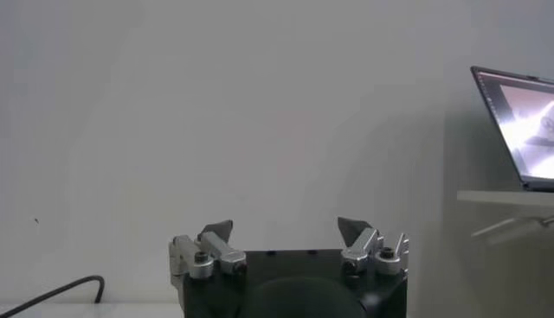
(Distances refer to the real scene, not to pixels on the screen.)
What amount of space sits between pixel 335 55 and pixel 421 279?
468 mm

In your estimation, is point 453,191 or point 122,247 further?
point 453,191

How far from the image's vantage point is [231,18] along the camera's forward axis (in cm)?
54.2

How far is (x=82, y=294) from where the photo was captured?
1.522 ft

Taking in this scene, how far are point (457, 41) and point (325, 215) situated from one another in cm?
47.8

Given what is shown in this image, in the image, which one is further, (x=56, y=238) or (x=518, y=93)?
(x=518, y=93)

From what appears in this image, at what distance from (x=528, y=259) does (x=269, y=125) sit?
0.596 metres

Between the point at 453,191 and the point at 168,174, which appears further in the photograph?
the point at 453,191

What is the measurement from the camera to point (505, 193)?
1.323ft

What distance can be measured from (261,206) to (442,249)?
0.368 m

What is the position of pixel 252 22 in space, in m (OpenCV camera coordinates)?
(-0.051, -0.274, 0.547)

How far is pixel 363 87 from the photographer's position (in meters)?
0.569

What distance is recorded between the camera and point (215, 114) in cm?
52.3

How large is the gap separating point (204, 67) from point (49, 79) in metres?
0.264

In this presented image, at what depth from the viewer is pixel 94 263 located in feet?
1.552

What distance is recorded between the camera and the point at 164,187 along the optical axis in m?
0.500

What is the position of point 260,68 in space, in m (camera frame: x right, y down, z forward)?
(-0.034, -0.181, 0.542)

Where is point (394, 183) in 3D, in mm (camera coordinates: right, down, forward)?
(227, 38, 558)

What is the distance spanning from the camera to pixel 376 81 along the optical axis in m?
0.575

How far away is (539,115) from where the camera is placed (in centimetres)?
52.3

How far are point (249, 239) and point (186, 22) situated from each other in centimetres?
41.9
